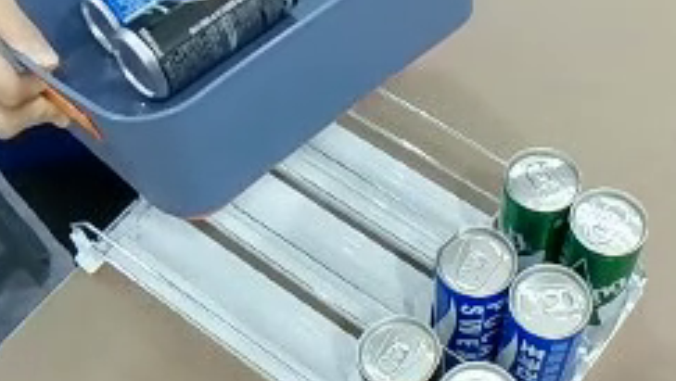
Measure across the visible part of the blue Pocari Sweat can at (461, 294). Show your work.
Real span ≈ 4.5 cm
Endpoints: (435, 289), (506, 303)
Apparent span = √((506 - 435)² + (303 - 289)²) = 72 px
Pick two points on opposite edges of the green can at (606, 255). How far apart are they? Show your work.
Real span ≈ 4.7 cm
Endpoints: (566, 247), (637, 262)
Apparent span = √((637 - 566)² + (262 - 247)²) = 73 px
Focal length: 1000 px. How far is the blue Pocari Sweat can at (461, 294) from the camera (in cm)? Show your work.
Depth = focal length · real span / apparent span = 1000 · 4.5 / 72 = 62.5 cm
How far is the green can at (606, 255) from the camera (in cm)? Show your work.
Depth = focal length · real span / apparent span = 1000 · 4.7 / 73 = 64.4 cm
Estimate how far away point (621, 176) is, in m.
0.81
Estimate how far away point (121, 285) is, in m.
0.78
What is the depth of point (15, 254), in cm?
176.3
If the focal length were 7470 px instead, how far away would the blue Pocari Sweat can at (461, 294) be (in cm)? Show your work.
Depth = focal length · real span / apparent span = 7470 · 4.5 / 72 = 466.9 cm
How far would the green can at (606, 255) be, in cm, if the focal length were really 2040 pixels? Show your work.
Depth = focal length · real span / apparent span = 2040 · 4.7 / 73 = 131.3 cm
